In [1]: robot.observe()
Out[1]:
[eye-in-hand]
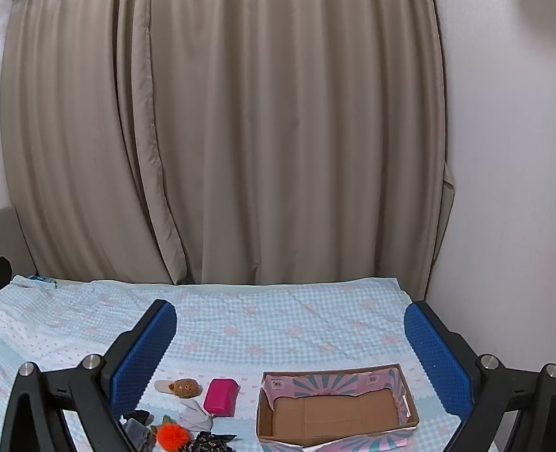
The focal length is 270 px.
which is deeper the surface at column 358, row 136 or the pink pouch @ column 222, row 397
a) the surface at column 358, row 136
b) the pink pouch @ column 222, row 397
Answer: a
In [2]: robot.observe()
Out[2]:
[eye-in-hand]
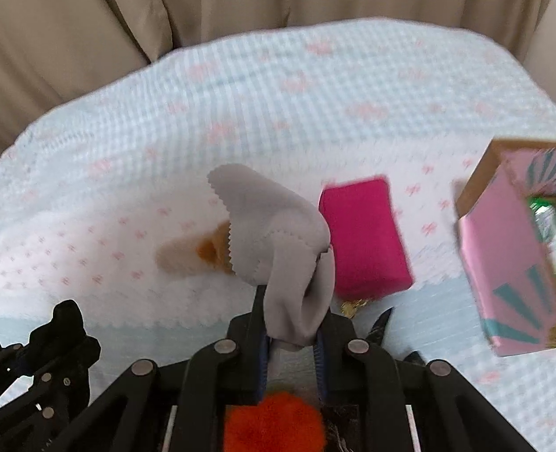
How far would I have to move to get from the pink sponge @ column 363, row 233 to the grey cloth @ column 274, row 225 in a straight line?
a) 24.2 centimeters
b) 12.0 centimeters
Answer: b
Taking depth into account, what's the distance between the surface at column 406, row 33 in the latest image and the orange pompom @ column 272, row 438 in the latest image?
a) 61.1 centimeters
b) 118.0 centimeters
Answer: a
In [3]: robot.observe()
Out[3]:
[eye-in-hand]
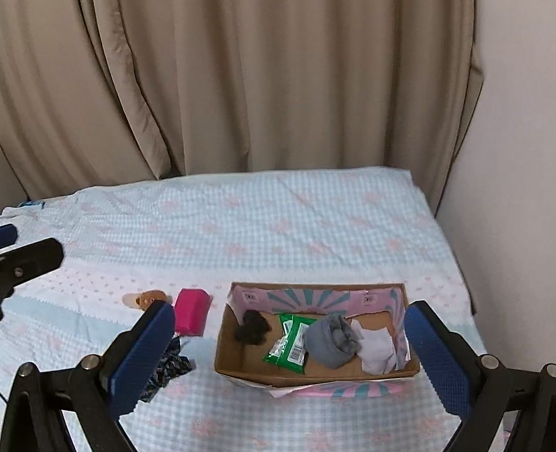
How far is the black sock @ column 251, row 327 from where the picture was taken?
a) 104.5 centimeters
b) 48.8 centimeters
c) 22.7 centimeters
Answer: b
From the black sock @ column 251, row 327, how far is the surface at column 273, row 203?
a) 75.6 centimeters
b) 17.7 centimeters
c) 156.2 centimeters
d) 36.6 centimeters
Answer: d
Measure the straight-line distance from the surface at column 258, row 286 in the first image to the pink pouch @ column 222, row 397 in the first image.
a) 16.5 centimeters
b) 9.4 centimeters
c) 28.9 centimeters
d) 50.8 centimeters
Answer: d
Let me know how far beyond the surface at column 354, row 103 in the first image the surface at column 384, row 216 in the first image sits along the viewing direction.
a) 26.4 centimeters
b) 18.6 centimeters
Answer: b
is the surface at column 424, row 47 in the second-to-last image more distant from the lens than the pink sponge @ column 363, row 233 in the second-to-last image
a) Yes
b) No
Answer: a
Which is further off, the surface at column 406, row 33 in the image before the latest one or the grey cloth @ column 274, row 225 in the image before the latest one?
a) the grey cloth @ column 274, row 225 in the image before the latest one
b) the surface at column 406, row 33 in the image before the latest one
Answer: b
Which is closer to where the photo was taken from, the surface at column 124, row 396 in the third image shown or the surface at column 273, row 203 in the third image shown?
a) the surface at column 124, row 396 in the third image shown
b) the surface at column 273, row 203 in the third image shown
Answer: a
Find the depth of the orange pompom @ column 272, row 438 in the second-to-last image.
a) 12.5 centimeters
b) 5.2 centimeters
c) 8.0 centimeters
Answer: a
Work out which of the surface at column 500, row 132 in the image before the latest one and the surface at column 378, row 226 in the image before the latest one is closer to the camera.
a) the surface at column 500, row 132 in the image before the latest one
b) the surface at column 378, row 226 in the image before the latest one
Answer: b
